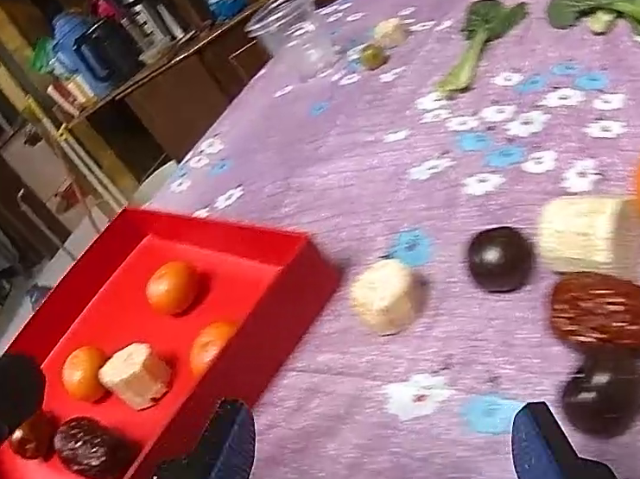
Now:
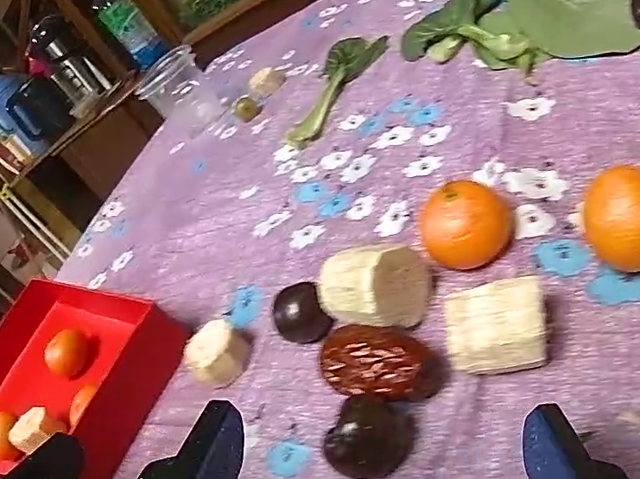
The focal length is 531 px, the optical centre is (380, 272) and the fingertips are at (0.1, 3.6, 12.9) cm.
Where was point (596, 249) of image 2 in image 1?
out of view
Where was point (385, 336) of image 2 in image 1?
[627, 286]
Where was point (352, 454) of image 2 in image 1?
[607, 406]
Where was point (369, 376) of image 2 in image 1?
[615, 325]
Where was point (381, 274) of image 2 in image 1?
[616, 223]
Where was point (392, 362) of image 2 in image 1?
out of view
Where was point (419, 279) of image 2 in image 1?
[635, 235]
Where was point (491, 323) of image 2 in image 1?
out of view
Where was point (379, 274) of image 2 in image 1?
[615, 223]
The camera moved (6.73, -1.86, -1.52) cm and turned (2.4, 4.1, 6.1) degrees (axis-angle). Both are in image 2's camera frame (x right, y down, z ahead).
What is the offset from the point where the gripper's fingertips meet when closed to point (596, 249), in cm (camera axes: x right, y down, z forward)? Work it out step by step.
Match in image 1: out of view, so can't triangulate
Depth by eye ~ 16.9 cm
Right of the camera ~ 7.3 cm
Down from the camera ~ -0.8 cm
From the fingertips = (right, down, depth) - fingertips = (7.3, -0.8, 16.9) - (0.1, 3.6, 12.9) = (7.2, -4.4, 4.0) cm
Between the fingers? no
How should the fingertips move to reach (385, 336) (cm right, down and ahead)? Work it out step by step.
Match in image 1: (627, 286)
Lens distortion: too large to triangulate
Depth by eye ~ 18.1 cm
Right of the camera = (x - centre x) * depth / focal length = (385 - 380) * 18.1 / 531 = 0.2 cm
Down from the camera = (y - centre y) * depth / focal length = (336 - 272) * 18.1 / 531 = 2.2 cm
From the fingertips = (right, down, depth) - fingertips = (0.2, 2.2, 18.1) - (0.1, 3.6, 12.9) = (0.1, -1.4, 5.2) cm
Between the fingers? no
